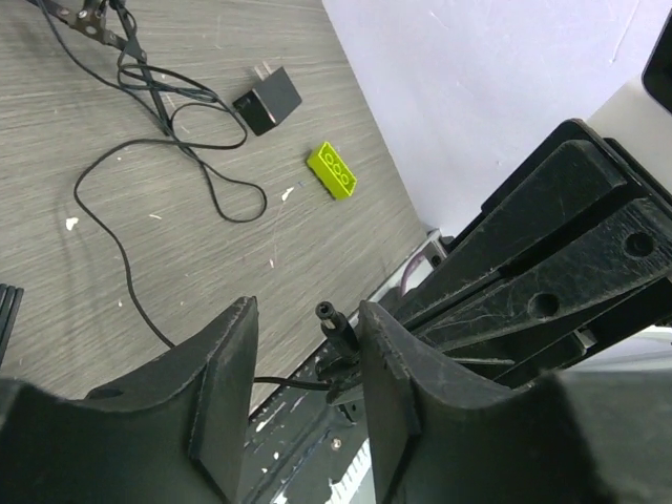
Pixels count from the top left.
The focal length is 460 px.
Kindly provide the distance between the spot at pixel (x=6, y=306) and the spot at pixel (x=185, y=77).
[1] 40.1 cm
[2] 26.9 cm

[2]

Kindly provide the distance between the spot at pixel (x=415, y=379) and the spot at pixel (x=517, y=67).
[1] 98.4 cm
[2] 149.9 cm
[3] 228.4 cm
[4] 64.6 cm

[4]

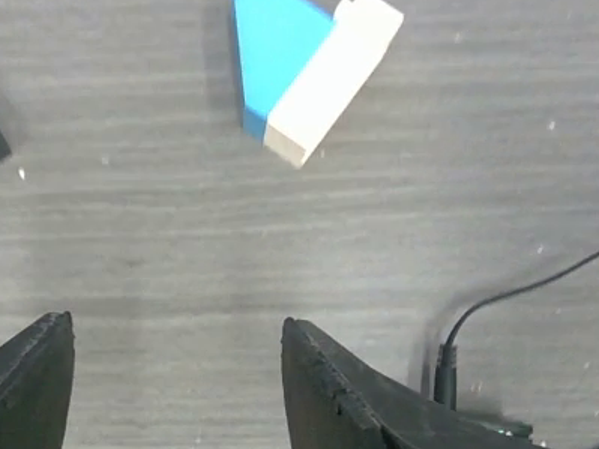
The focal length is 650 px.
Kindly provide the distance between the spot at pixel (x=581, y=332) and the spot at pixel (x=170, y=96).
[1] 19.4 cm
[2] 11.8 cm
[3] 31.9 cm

[1]

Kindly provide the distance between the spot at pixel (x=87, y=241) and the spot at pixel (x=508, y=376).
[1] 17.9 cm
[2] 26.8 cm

[1]

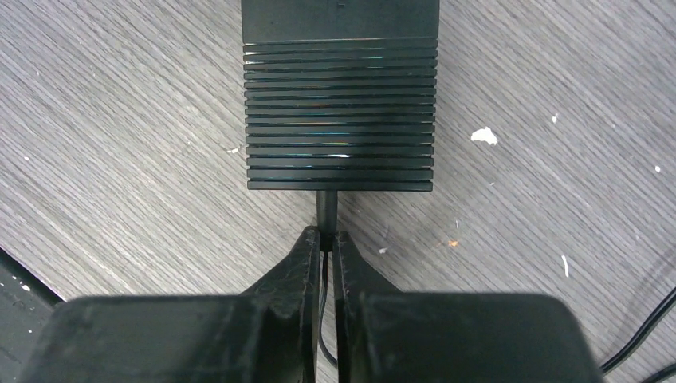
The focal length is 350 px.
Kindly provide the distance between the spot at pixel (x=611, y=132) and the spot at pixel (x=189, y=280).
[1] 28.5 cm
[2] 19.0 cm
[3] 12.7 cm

[2]

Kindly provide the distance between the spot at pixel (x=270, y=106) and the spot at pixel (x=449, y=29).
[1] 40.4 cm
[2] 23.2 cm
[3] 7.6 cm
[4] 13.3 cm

[3]

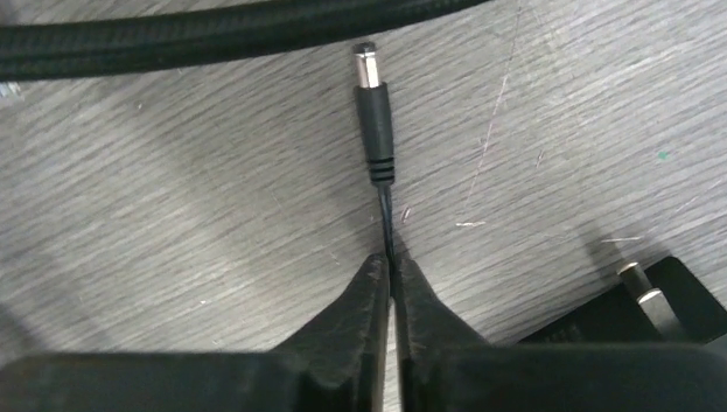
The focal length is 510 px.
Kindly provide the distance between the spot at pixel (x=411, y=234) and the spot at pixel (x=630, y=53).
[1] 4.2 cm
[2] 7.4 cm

[2]

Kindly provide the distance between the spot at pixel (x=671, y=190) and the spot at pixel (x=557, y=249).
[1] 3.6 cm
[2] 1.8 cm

[1]

